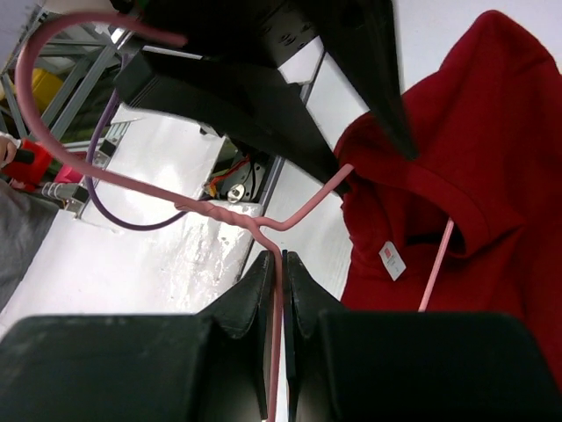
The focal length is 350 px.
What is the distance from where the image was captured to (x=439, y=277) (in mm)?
278

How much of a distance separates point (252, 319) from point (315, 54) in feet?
1.73

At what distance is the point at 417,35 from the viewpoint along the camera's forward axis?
17.02 inches

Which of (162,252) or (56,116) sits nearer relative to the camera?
(162,252)

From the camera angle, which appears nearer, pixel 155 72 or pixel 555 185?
pixel 155 72

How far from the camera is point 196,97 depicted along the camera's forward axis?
0.13m

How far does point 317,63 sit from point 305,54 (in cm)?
4.0

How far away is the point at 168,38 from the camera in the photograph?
12.3cm

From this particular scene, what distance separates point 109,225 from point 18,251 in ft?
1.78

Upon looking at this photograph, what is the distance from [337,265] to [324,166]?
0.627ft

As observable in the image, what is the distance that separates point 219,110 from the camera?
14.0cm

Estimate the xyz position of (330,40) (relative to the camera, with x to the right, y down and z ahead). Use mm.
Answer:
(19, -61, 123)

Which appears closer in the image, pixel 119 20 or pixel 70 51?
pixel 119 20

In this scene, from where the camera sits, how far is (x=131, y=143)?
2.477 ft

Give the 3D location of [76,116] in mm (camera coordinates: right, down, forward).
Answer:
(-2171, -1004, 3699)

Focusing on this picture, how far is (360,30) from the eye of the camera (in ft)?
0.40

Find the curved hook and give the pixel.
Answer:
(30,101)

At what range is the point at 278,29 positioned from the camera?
15.0 cm
